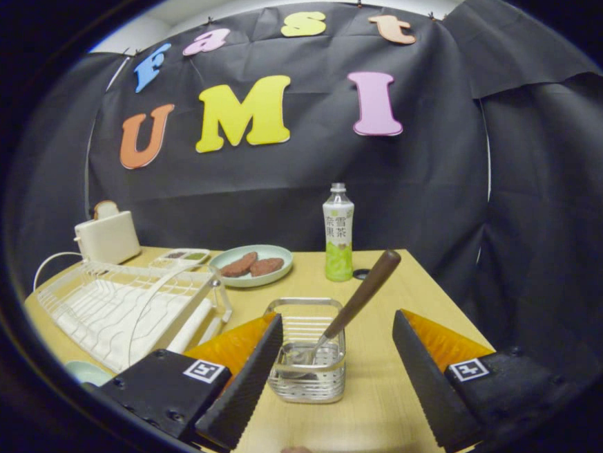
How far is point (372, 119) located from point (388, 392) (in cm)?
75.5

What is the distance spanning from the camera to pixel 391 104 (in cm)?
57.8

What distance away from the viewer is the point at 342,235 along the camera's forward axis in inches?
15.84

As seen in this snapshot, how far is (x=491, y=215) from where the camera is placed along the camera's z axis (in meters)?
0.556

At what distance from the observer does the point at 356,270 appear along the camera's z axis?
466 millimetres

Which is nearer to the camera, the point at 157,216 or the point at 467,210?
the point at 467,210

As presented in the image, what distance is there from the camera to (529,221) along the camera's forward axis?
0.372 meters

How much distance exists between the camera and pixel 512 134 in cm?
38.5

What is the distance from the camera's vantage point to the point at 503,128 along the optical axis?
41.8 centimetres

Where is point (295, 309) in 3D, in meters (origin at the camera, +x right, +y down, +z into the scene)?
(-0.013, 0.154, 0.340)

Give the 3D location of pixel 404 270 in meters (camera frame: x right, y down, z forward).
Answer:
(0.225, 0.112, 0.447)

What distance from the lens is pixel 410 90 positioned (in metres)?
0.552

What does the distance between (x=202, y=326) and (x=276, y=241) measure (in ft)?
1.525

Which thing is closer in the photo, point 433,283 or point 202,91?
point 433,283

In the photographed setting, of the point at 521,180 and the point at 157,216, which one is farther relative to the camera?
the point at 157,216

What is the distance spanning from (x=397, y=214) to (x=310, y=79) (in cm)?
61.3

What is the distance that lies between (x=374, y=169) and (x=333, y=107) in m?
0.273

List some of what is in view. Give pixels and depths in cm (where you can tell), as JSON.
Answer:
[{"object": "white wire dish rack", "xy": [126, 307]}, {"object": "brown wooden handle", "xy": [355, 306]}, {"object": "green-labelled drink bottle", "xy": [338, 234], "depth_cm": 40.2}, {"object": "pale wooden tabletop", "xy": [374, 418]}, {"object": "small square wire basket", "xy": [307, 362]}, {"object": "pale green round plate", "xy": [88, 373]}]
